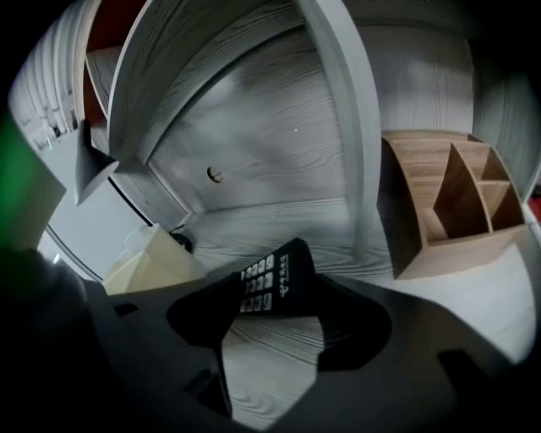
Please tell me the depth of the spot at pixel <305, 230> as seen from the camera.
Around 8.5 in.
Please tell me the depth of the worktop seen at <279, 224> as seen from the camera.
Around 10.0 in.
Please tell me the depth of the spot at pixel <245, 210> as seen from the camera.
Around 13.8 in.
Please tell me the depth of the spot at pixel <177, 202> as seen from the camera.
Around 18.2 in.
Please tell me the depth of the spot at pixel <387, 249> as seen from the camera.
Around 5.2 in.
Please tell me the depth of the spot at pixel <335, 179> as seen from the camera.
Around 8.6 in.
